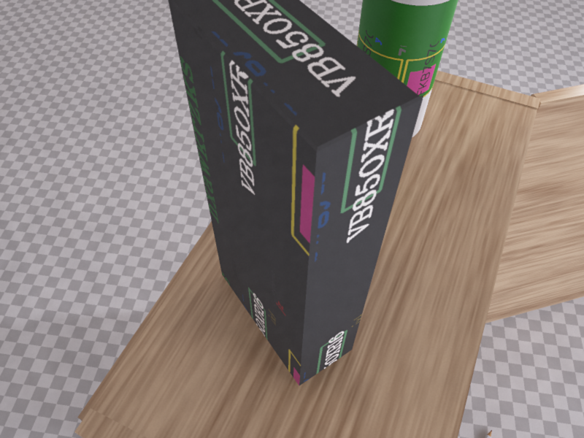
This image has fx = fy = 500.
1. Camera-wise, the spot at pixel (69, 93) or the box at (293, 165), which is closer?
the box at (293, 165)
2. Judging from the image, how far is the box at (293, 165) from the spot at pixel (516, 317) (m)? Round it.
0.83 m
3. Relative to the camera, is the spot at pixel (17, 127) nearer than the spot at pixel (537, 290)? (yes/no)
no
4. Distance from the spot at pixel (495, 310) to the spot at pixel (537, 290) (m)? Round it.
0.07 m
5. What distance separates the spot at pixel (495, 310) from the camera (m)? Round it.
0.81 m
